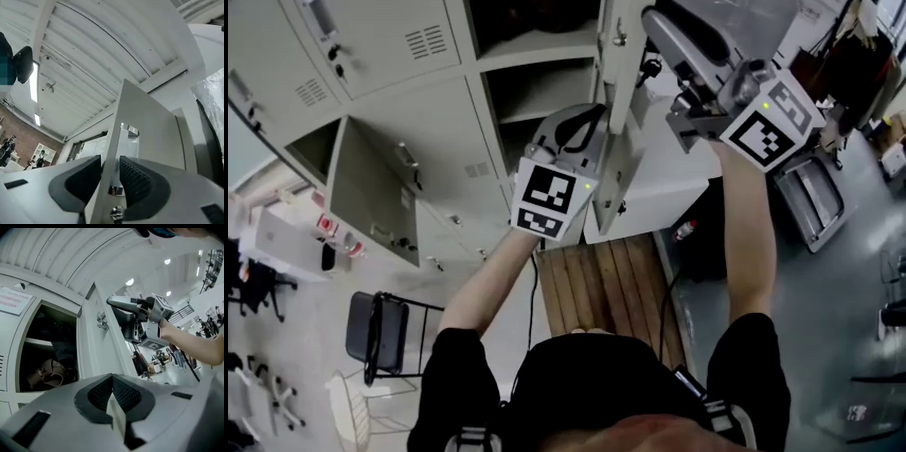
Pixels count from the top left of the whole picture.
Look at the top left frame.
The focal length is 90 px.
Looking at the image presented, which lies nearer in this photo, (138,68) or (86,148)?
(86,148)

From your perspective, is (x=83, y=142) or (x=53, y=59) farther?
(x=83, y=142)

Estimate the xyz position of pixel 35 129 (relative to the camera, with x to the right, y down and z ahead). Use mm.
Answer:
(-4181, 891, 3681)

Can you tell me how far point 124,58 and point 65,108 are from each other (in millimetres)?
2122

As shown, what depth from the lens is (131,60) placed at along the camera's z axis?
1.126 m

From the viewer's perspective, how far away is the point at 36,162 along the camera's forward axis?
2726 mm

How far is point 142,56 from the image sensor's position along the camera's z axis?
1.051 metres

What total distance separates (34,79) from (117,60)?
1469 millimetres

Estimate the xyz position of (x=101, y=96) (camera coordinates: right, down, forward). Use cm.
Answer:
(-21.3, -32.3, 177.6)

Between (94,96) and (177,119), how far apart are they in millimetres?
1680

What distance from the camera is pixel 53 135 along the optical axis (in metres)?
4.153

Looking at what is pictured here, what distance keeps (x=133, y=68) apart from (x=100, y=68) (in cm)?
52.3

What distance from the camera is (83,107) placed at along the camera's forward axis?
2.178m

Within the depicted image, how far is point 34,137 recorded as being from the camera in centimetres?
346.9

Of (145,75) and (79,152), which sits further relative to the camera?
(79,152)

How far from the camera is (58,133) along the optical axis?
4492mm

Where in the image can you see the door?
(148, 126)

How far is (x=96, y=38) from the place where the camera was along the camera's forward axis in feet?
3.155
